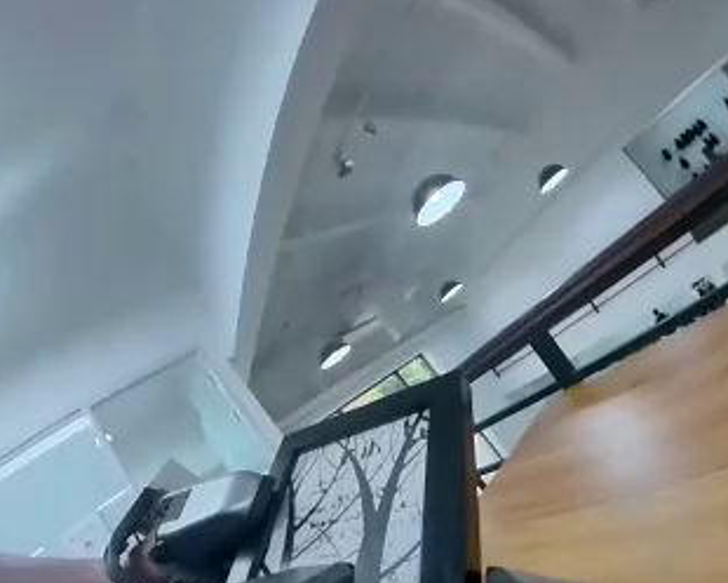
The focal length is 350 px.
Q: Give me the range from the camera to point (433, 306). I need it in m.
A: Roughly 6.36m.
Q: More than 2m between the camera and point (445, 78)? Reply YES or NO.
A: YES.
Q: What's the depth to point (174, 417) in m?
A: Roughly 2.79m.
Q: what is distance of point (351, 248) to the camera
I need it in m.
A: Roughly 5.14m.
Q: Need depth of point (203, 327) from the camera. I need it in m.
A: Roughly 2.74m.
